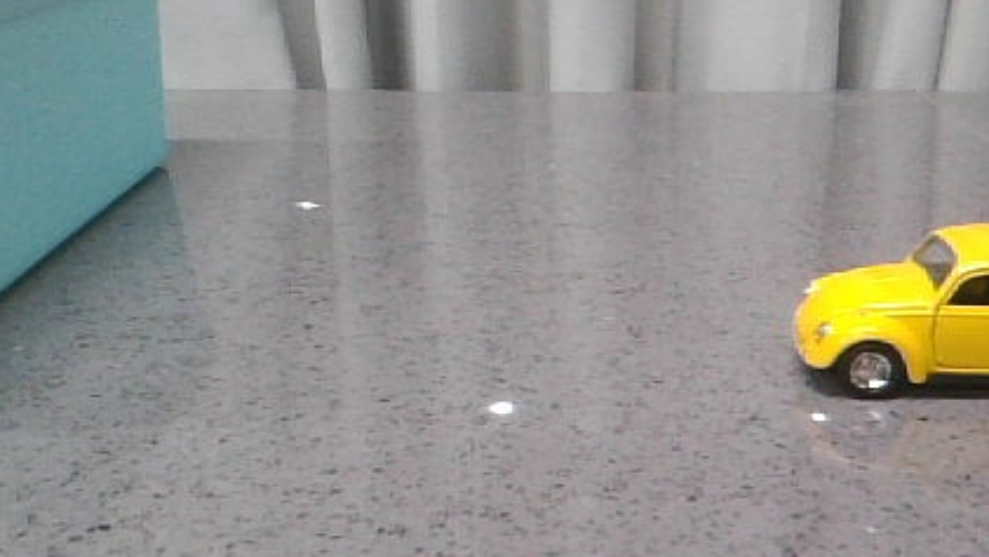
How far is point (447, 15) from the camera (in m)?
0.75
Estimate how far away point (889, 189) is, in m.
0.77
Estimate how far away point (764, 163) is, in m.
0.77
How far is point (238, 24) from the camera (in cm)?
73.3
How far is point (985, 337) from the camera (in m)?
0.31
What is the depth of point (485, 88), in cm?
79.3
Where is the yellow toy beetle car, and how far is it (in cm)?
(971, 299), 31.2 cm
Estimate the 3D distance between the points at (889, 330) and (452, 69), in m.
0.52
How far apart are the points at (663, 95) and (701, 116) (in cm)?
5.7
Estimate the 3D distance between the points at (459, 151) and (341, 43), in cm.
10.1
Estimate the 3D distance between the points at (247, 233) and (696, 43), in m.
0.33
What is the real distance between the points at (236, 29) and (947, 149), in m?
0.47
